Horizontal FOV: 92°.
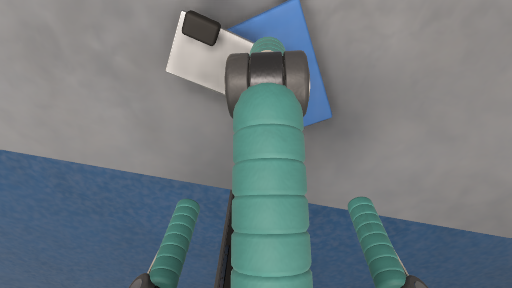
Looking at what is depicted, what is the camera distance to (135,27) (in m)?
0.230

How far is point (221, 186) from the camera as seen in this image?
343 millimetres

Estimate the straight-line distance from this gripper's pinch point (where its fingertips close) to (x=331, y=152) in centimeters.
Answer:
19.0

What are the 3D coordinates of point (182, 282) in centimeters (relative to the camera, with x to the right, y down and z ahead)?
(-66.5, 125.4, 226.6)

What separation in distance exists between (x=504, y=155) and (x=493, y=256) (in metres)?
2.293

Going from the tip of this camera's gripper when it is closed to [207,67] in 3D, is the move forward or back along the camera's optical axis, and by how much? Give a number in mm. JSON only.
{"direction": "forward", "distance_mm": 87}

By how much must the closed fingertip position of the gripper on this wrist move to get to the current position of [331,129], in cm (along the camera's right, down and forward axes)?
(7.8, -2.8, 15.2)

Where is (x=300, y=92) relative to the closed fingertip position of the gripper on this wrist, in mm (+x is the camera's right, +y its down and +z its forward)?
(0, -21, -85)

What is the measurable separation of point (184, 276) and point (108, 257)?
647 millimetres

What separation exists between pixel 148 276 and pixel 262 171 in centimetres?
10.2

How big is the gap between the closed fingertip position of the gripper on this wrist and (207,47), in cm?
13.3

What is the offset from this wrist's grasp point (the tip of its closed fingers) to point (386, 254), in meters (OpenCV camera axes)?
(0.051, 0.038, -0.020)

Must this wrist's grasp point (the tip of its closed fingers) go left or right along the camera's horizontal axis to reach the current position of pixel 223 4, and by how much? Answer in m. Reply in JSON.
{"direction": "left", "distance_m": 0.036}

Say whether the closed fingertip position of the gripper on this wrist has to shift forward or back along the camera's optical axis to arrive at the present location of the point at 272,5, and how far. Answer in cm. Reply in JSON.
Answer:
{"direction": "forward", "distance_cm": 8.3}

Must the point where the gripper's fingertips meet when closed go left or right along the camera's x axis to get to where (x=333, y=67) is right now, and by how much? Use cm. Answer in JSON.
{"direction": "right", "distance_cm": 6.7}

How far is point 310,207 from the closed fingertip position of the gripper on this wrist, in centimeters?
158.4

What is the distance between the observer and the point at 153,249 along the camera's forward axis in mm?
1977

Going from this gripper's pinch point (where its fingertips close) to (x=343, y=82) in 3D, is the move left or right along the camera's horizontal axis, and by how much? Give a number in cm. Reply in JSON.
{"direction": "right", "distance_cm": 8.0}

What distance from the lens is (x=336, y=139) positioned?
29.1cm

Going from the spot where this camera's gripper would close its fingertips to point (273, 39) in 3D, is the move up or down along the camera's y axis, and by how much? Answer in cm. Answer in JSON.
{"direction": "up", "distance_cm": 4.9}
